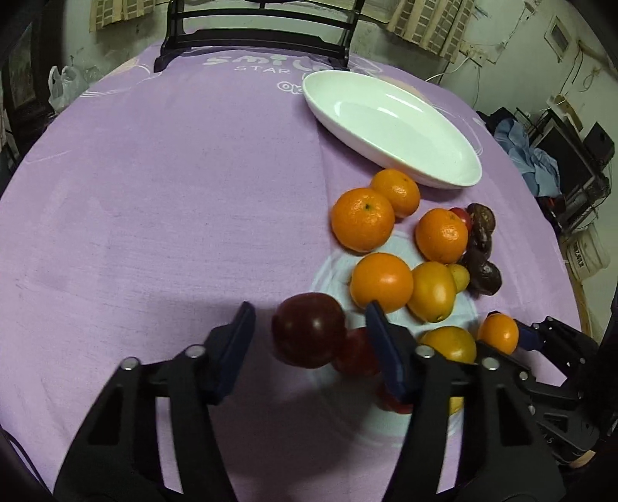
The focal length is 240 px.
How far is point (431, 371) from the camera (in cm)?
6.2
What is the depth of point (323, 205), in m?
0.179
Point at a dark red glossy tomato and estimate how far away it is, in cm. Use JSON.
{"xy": [308, 328], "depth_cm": 9.9}
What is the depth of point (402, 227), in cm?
19.0
